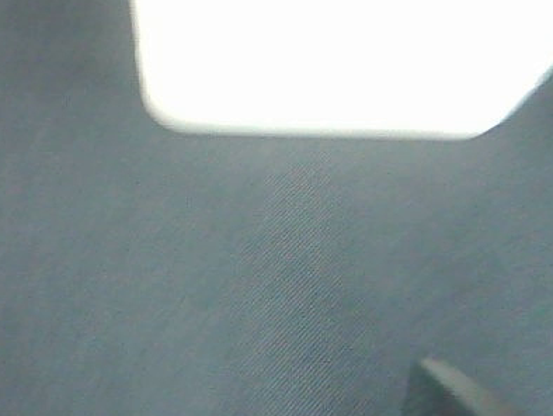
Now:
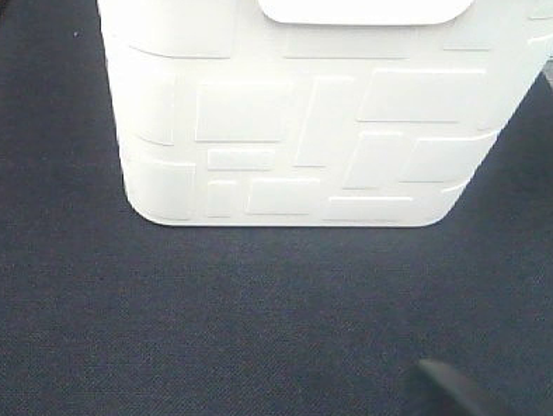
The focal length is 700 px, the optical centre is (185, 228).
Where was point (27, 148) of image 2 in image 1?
[39, 26]
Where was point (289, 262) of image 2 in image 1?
[318, 173]
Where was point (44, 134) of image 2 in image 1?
[57, 10]
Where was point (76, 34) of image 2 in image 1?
out of view
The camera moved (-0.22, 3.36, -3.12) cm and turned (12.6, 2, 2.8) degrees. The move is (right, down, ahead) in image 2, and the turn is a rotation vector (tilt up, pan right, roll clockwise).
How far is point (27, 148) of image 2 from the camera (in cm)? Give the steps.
In image 1: (39, 26)
Lens distortion: small
Corrected for the turn = (39, 26) rotated by (-12.6, -2, -2.8) degrees = (13, 192)
Shift in y = 192 − 148 = 44 px
Pixels from centre = 192 − 228 = -36 px
Depth = (focal length × move down − pixels from centre × move ahead) ÷ shift = (700 × 3.36 − (-36) × (-3.12)) ÷ 44 = (2352 − 112.32) ÷ 44 = 2239.68 ÷ 44 = 50.9 cm
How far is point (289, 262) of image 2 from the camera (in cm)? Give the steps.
In image 1: (318, 173)
Lens distortion: small
Corrected for the turn = (318, 173) rotated by (-12.6, -2, -2.8) degrees = (294, 322)
Shift in y = 322 − 262 = 60 px
Pixels from centre = 322 − 228 = 94 px
Depth = (focal length × move down − pixels from centre × move ahead) ÷ shift = (700 × 3.36 − 94 × (-3.12)) ÷ 60 = (2352 − (-293.28)) ÷ 60 = 2645.28 ÷ 60 = 44.1 cm
